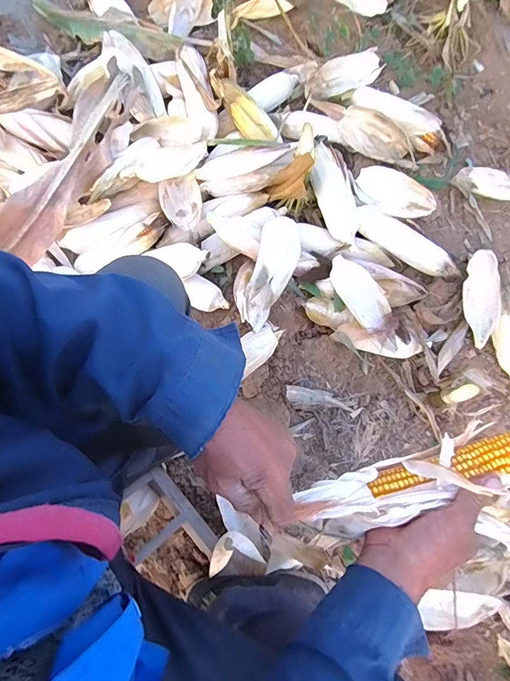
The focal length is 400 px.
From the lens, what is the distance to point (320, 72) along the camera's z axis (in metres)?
0.88

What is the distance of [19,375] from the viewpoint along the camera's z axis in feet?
1.02

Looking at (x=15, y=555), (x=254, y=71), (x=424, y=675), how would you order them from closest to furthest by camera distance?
(x=15, y=555) < (x=424, y=675) < (x=254, y=71)

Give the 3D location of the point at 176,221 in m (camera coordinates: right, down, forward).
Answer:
(-0.160, -0.243, 0.799)

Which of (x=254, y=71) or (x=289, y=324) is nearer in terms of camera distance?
(x=289, y=324)

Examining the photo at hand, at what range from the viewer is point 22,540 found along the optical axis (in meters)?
0.17

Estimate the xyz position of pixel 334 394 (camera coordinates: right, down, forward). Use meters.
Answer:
(0.163, 0.110, 0.827)

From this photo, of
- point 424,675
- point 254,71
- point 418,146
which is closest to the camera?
point 424,675

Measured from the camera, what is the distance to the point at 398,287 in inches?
32.11

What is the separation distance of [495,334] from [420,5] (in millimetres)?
897

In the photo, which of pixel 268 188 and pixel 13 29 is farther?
pixel 13 29

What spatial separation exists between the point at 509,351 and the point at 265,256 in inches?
21.34

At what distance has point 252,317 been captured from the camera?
0.75 metres

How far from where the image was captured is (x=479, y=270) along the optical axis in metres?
0.82

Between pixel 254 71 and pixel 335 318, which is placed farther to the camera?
pixel 254 71

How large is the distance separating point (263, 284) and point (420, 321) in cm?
36.5

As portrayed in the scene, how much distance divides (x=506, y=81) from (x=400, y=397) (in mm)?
886

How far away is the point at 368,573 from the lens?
0.36 m

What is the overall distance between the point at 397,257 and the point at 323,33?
0.63 metres

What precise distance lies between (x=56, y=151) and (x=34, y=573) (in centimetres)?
88.1

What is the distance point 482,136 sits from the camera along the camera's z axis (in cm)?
101.0

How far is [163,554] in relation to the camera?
2.431ft

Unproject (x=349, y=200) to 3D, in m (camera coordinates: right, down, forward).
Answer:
(0.188, -0.280, 0.799)
